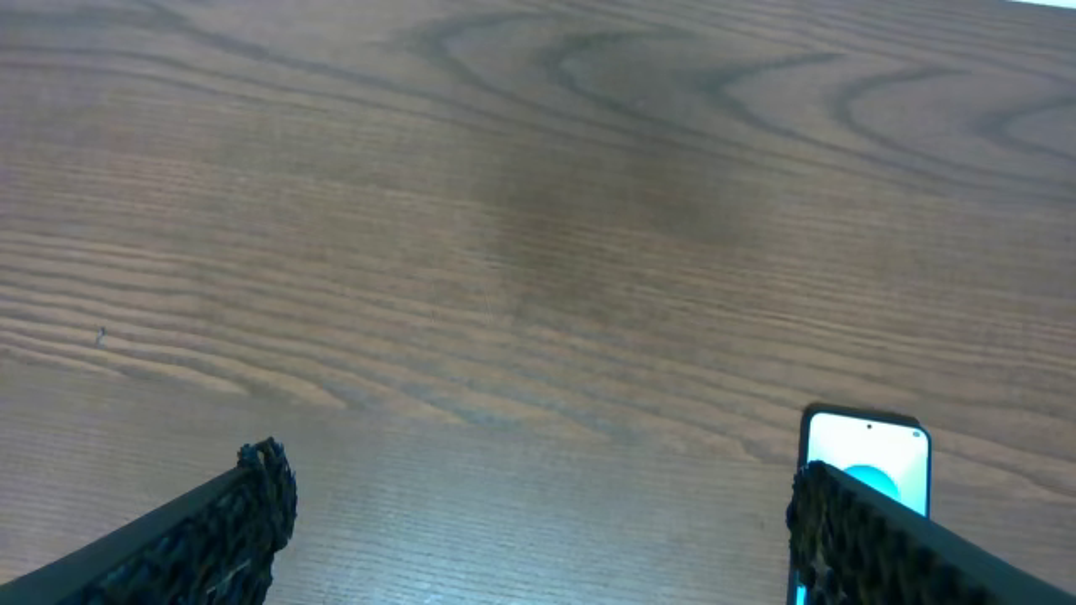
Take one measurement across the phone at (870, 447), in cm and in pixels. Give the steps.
Physical size ≈ 7.9 cm
Edges: (800, 420), (930, 471)
Size in pixels = √((930 - 800)² + (471 - 420)²) = 140 px
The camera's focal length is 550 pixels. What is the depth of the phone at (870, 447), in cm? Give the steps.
Depth = focal length × physical size / size in pixels = 550 × 7.9 / 140 = 31.0 cm
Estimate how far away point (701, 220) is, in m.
0.358
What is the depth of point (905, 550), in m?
0.070
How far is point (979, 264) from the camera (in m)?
0.357
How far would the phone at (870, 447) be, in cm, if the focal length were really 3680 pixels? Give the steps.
Depth = focal length × physical size / size in pixels = 3680 × 7.9 / 140 = 207.7 cm
